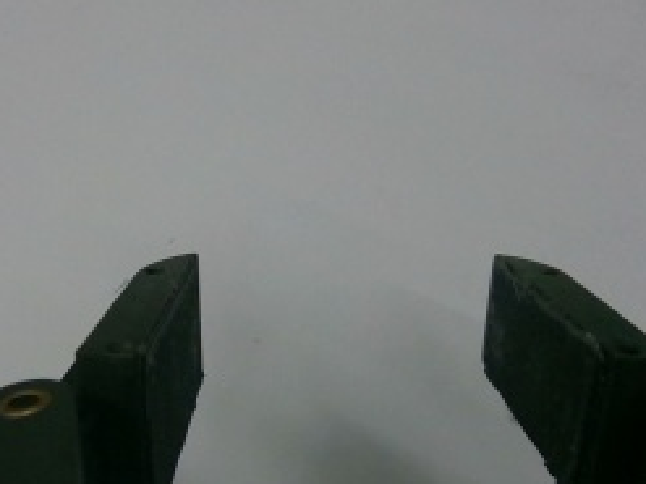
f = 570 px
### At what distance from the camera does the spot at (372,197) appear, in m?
0.17 meters

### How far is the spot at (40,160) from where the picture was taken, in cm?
18 centimeters

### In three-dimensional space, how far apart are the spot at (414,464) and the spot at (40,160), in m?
0.15 meters

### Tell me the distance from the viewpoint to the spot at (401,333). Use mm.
146 millimeters

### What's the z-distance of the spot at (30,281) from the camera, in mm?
155 millimeters

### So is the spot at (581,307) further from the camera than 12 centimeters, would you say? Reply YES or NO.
NO

